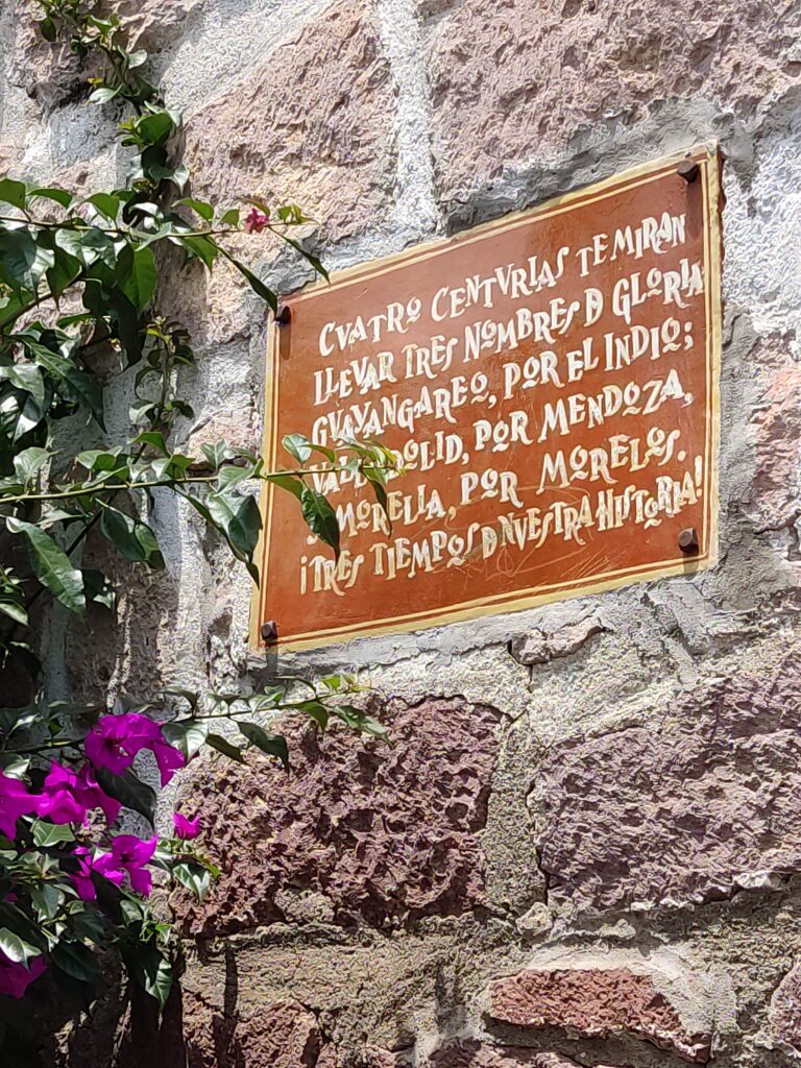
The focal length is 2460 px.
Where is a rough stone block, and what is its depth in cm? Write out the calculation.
Pixel: (353, 821)
Endpoints: (183, 901), (490, 776)
Apparent size = √((490 - 183)² + (901 - 776)²) = 331 px
Physical size ≈ 25.3 cm
Distance = focal length × physical size / apparent size = 2460 × 25.3 / 331 = 188.0 cm
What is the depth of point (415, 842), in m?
1.837
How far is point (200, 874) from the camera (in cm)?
190.7
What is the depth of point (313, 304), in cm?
206.7
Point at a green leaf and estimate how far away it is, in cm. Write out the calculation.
Pixel: (320, 518)
Endpoints: (304, 487), (339, 557)
Apparent size = √((339 - 304)² + (557 - 487)²) = 78 px
Physical size ≈ 5.7 cm
Distance = focal length × physical size / apparent size = 2460 × 5.7 / 78 = 179.8 cm
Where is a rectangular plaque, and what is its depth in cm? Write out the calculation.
Pixel: (507, 410)
Endpoints: (251, 624), (717, 235)
Apparent size = √((717 - 251)² + (624 - 235)²) = 607 px
Physical size ≈ 46.7 cm
Distance = focal length × physical size / apparent size = 2460 × 46.7 / 607 = 189.3 cm
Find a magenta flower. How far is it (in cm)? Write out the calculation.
Pixel: (130, 743)
Endpoints: (87, 735), (183, 757)
Apparent size = √((183 - 87)² + (757 - 735)²) = 98 px
Physical size ≈ 7.4 cm
Distance = focal length × physical size / apparent size = 2460 × 7.4 / 98 = 185.8 cm
